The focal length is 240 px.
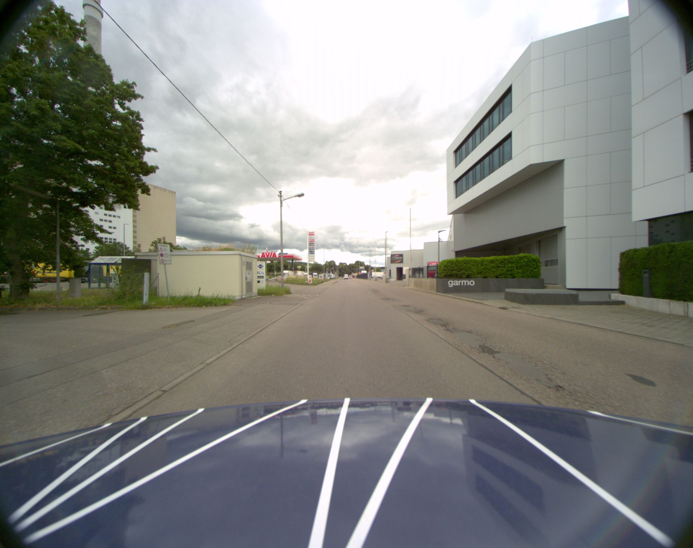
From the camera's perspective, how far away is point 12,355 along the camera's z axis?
198 inches

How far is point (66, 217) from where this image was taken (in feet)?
48.3

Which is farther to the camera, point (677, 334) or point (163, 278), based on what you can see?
point (163, 278)

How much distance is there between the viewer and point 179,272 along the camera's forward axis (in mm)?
14164

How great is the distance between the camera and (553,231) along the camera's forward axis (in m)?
17.0

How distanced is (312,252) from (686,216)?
142 ft

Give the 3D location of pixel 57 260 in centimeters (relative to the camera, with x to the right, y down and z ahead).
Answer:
(-1499, -84, 1254)

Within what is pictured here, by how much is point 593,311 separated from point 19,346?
17311mm

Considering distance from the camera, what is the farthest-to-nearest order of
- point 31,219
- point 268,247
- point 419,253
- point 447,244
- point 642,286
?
point 419,253 > point 268,247 > point 447,244 > point 31,219 > point 642,286

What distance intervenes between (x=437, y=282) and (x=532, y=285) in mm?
5994

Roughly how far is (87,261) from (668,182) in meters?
28.8

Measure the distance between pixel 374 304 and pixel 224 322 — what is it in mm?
7394

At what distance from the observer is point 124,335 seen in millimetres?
6729

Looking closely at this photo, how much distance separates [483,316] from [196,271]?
587 inches

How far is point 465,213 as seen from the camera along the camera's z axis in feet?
91.7

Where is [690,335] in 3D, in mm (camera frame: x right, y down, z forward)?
(8076, 1393, 5730)

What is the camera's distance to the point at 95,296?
1374 cm

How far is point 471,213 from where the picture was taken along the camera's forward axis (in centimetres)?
2678

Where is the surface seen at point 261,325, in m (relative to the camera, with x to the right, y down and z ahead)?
(-2.95, 1.67, 8.34)

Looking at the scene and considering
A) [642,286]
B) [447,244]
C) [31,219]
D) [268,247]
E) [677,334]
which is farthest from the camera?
[268,247]

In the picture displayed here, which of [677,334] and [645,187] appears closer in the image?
[677,334]

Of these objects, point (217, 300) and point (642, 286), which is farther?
point (217, 300)

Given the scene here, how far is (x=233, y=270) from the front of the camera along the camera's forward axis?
14.2 metres
